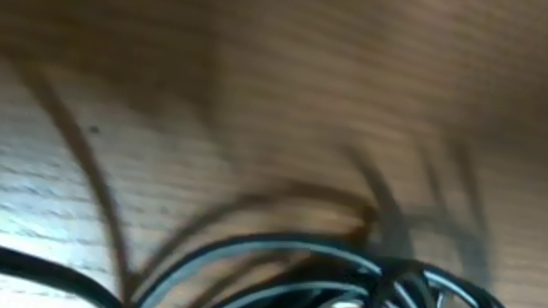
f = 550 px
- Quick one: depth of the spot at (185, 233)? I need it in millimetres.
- ~144 mm
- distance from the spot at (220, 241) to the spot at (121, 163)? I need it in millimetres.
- ~36 mm
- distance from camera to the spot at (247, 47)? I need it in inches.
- ~5.4 in
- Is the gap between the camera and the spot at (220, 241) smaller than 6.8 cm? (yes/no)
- no
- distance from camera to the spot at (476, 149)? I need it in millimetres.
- ~179 mm
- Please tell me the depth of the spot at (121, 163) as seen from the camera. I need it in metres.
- ~0.132 m
